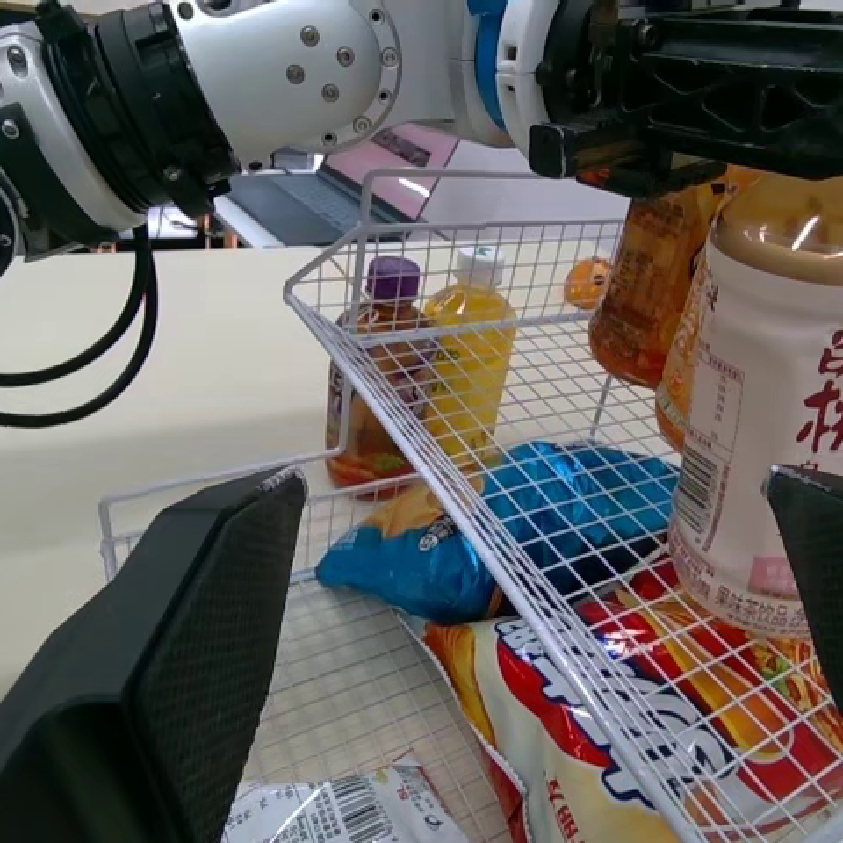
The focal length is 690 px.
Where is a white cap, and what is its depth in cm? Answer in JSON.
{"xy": [478, 267], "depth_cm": 40.5}
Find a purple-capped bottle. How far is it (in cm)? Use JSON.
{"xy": [369, 457], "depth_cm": 41.2}
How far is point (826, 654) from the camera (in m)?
0.087
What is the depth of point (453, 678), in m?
0.295
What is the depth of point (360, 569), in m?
0.339
